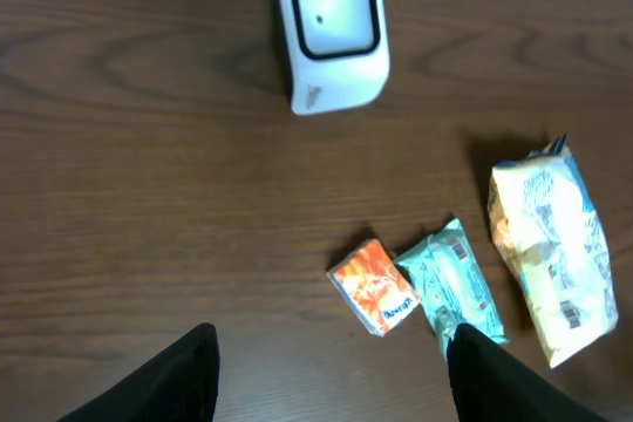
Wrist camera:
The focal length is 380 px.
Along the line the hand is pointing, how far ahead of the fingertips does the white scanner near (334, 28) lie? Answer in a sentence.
Depth-wise, along the approach, the white scanner near (334, 28) lies in front of the fingers by 27.7 centimetres.
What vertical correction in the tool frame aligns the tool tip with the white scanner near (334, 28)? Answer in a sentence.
The TCP, moving up or down in the gripper's own frame to center on the white scanner near (334, 28), needs to go 7.0 centimetres up.
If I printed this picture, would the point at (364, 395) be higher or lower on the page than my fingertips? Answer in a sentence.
In the picture, the point at (364, 395) appears lower than the fingertips.
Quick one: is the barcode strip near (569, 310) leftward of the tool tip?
Nope.
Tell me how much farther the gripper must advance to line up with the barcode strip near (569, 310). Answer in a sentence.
The fingertips would come level with the barcode strip near (569, 310) after a forward move of 20.8 centimetres.
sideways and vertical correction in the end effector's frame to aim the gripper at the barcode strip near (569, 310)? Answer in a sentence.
The in-plane displacement from the gripper axis to the barcode strip near (569, 310) amounts to 22.4 centimetres right and 16.7 centimetres down.
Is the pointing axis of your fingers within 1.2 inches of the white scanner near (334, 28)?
Nope.
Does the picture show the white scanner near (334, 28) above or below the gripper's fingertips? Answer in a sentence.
In the picture, the white scanner near (334, 28) is above the gripper's fingertips.
